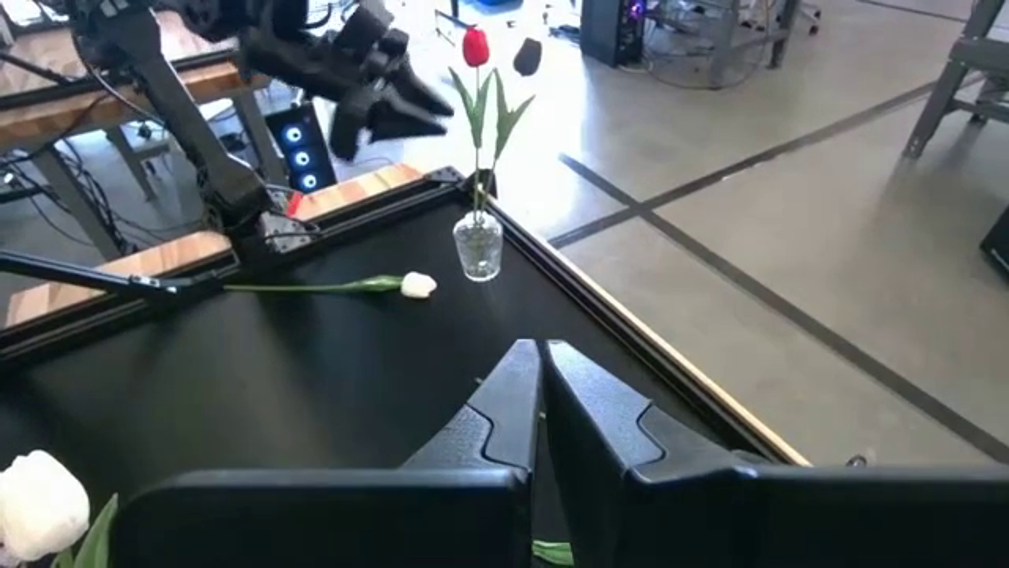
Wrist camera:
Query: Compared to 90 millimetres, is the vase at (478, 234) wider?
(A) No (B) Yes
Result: A
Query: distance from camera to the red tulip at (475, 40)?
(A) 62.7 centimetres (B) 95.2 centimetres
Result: A
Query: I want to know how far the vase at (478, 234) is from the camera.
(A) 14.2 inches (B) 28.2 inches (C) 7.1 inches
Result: B
